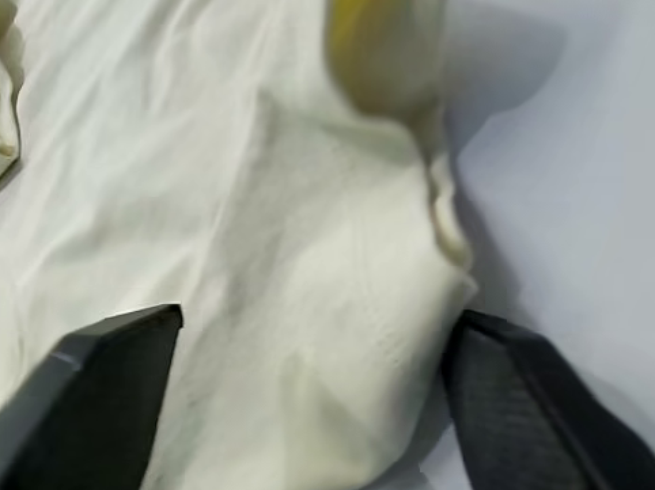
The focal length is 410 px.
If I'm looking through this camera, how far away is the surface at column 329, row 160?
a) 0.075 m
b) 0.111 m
b) 0.111 m
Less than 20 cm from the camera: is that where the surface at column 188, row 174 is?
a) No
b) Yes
b) Yes
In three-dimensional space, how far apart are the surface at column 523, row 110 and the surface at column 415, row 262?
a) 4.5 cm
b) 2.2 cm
a) 4.5 cm
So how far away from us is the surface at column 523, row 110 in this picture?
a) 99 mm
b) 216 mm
a) 99 mm
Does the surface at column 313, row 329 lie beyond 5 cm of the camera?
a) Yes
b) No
a) Yes
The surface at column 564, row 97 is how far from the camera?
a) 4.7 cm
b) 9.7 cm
b) 9.7 cm
